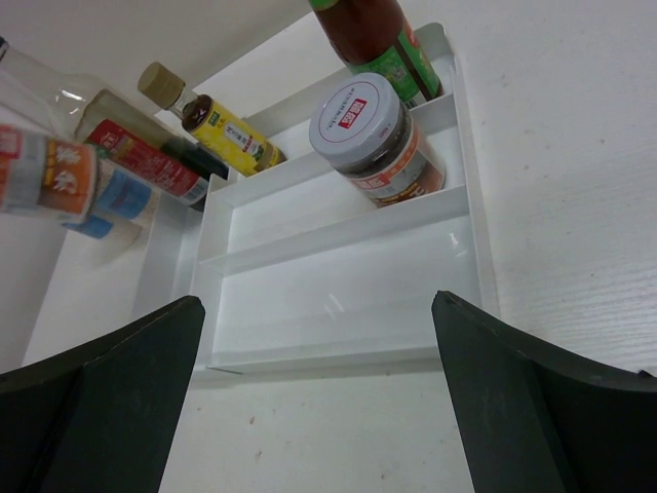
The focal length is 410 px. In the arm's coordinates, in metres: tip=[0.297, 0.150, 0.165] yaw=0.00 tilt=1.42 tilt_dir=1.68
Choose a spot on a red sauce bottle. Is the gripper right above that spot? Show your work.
Red sauce bottle: pixel (371, 35)
Spot straight below the gripper: (458, 372)
Gap right in the image ≈ 0.016 m (as if seen from straight overhead; perspective puts the point's pixel left of the landing spot)
Gap up in the image ≈ 0.196 m
Image right, in the arm's axes = (cos(yaw), sin(yaw)) = (cos(0.00), sin(0.00)) = (1.000, 0.000)
Image up, in the arm's axes = (-sin(yaw), cos(yaw)) = (0.000, 1.000)
Move = gap right * image right + gap up * image up = 0.016 * (1.000, 0.000) + 0.196 * (0.000, 1.000) = (0.016, 0.196) m
Goal = tip + move = (0.297, 0.150) + (0.016, 0.196) = (0.313, 0.346) m
Distance to move = sqrt(0.016^2 + 0.196^2) = 0.197 m
Lined up (within 0.02 m)? 0.197 >= 0.02, so no
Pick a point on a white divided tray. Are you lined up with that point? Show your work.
White divided tray: pixel (309, 276)
Spot straight below the gripper: (458, 372)
Gap right in the image ≈ -0.112 m
Gap up in the image ≈ 0.096 m
Image right, in the arm's axes = (cos(yaw), sin(yaw)) = (cos(0.00), sin(0.00)) = (1.000, 0.000)
Image up, in the arm's axes = (-sin(yaw), cos(yaw)) = (0.000, 1.000)
Move = gap right * image right + gap up * image up = -0.112 * (1.000, 0.000) + 0.096 * (0.000, 1.000) = (-0.112, 0.096) m
Goal = tip + move = (0.297, 0.150) + (-0.112, 0.096) = (0.185, 0.246) m
Distance to move = sqrt((-0.112)^2 + 0.096^2) = 0.148 m
Lined up (within 0.02 m)? 0.148 >= 0.02, so no
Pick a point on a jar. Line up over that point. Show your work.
Jar: pixel (363, 130)
Spot straight below the gripper: (458, 372)
Gap right in the image ≈ 0.002 m
Gap up in the image ≈ 0.122 m
Image right, in the arm's axes = (cos(yaw), sin(yaw)) = (cos(0.00), sin(0.00)) = (1.000, 0.000)
Image up, in the arm's axes = (-sin(yaw), cos(yaw)) = (0.000, 1.000)
Move = gap right * image right + gap up * image up = 0.002 * (1.000, 0.000) + 0.122 * (0.000, 1.000) = (0.002, 0.122) m
Goal = tip + move = (0.297, 0.150) + (0.002, 0.122) = (0.299, 0.272) m
Distance to move = sqrt(0.002^2 + 0.122^2) = 0.122 m
Lined up to begin with (within 0.02 m)? 0.122 >= 0.02, so no
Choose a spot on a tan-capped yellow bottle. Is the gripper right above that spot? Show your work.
Tan-capped yellow bottle: pixel (244, 149)
Spot straight below the gripper: (458, 372)
Gap right in the image ≈ -0.142 m
Gap up in the image ≈ 0.213 m
Image right, in the arm's axes = (cos(yaw), sin(yaw)) = (cos(0.00), sin(0.00)) = (1.000, 0.000)
Image up, in the arm's axes = (-sin(yaw), cos(yaw)) = (0.000, 1.000)
Move = gap right * image right + gap up * image up = -0.142 * (1.000, 0.000) + 0.213 * (0.000, 1.000) = (-0.142, 0.213) m
Goal = tip + move = (0.297, 0.150) + (-0.142, 0.213) = (0.155, 0.363) m
Distance to move = sqrt((-0.142)^2 + 0.213^2) = 0.256 m
Lined up (within 0.02 m)? 0.256 >= 0.02, so no
